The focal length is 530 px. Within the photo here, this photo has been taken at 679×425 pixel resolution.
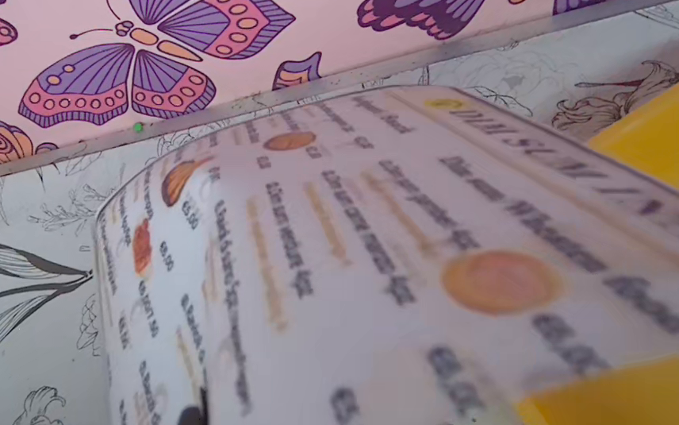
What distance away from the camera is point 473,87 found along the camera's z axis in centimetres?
44.9

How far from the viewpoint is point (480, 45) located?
1.571 ft

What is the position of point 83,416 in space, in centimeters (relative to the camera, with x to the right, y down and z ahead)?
(-18.6, 13.8, 37.7)

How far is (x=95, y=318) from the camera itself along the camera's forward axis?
0.41 m

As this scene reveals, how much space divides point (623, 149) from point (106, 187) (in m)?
0.40

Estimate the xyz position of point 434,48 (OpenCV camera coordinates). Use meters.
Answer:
(0.078, -0.136, 0.490)

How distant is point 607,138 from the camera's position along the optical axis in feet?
1.06

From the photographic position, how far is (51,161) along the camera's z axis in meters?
0.54

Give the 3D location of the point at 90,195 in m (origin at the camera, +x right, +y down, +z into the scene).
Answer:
(-0.240, -0.014, 0.482)

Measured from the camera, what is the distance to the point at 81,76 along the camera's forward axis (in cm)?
48.0

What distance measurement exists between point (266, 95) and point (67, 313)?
261 mm

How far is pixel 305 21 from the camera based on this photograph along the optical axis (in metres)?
0.47

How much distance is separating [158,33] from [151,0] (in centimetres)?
3.5

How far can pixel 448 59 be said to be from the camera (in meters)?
0.48

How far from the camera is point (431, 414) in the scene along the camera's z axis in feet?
0.23

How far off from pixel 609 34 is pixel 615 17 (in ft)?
0.06

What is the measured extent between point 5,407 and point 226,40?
1.113ft

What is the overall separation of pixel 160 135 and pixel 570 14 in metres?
0.38
